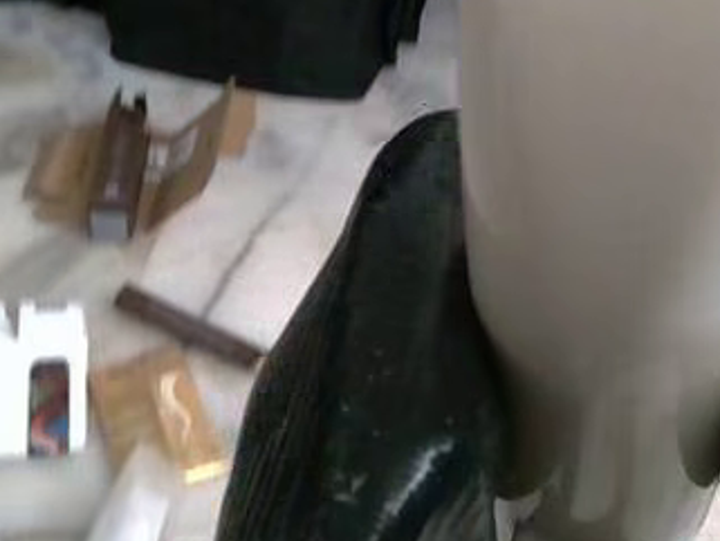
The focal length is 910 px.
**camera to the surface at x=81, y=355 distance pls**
About 34.9 in

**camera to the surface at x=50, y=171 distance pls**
About 41.8 in

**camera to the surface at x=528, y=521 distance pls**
About 3.0 in

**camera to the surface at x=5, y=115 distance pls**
About 44.4 in

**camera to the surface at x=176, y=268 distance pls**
About 40.0 in

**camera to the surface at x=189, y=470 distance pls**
About 34.3 in

